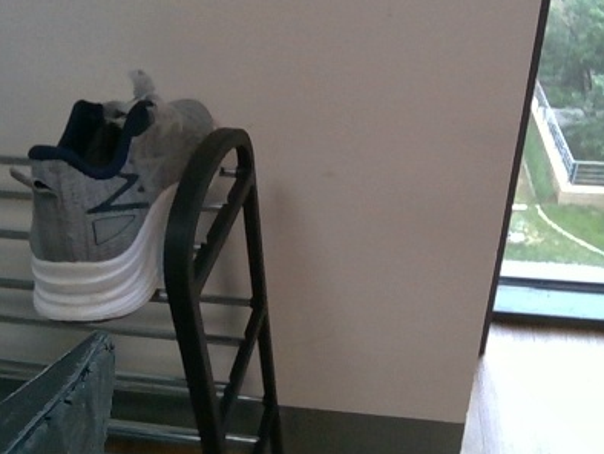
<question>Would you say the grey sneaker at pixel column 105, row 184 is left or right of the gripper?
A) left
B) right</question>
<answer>A</answer>
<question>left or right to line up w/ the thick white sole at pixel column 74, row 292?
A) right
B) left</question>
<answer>B</answer>
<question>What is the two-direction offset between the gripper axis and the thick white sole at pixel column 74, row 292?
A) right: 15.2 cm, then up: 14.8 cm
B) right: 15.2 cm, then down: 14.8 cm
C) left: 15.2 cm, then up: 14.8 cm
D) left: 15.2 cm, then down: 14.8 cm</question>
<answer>D</answer>
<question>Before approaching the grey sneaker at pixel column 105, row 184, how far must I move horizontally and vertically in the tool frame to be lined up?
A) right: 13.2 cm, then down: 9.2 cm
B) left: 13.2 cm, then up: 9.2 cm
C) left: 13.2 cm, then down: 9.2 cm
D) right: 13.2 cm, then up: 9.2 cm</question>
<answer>C</answer>
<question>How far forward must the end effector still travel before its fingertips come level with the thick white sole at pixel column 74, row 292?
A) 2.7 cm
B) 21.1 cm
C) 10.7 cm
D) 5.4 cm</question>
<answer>B</answer>
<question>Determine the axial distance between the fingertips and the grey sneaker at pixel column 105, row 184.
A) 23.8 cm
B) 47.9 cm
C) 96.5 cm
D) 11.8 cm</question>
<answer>A</answer>
